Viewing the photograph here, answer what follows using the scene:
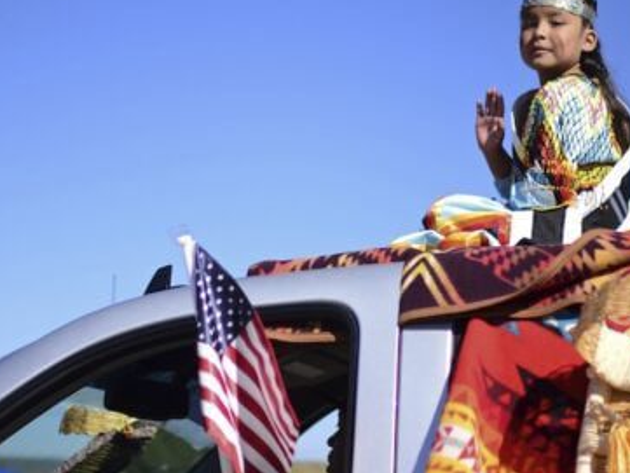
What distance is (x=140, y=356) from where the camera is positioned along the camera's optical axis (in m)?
2.97

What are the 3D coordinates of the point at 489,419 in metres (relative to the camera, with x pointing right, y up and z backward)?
(0.34, -0.36, -2.60)

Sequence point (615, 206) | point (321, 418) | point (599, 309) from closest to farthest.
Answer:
point (599, 309)
point (321, 418)
point (615, 206)

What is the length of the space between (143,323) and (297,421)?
1.47 feet

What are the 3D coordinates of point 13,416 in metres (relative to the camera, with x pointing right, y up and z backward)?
(-0.67, -0.40, -2.92)

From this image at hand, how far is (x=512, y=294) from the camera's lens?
2.71 metres

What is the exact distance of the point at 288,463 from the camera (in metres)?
2.91

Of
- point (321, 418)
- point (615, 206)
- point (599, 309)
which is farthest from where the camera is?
point (615, 206)

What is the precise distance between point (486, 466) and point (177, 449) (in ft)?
3.80

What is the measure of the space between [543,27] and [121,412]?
1.78 m

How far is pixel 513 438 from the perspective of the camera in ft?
8.59

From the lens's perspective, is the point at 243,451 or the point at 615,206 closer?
the point at 243,451

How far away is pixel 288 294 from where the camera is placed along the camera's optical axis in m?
2.89

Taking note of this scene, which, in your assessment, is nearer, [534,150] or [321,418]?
[321,418]

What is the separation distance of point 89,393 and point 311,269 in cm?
60

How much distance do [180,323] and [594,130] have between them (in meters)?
1.44

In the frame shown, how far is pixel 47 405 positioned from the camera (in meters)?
2.97

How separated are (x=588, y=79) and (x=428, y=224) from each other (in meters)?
0.86

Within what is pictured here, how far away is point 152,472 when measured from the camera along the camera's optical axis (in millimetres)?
3504

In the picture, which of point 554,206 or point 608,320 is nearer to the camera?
point 608,320

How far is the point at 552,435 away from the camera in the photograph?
8.62ft

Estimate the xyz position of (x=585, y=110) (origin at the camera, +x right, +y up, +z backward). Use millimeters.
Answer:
(771, 359, -3753)

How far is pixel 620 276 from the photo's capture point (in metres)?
2.62
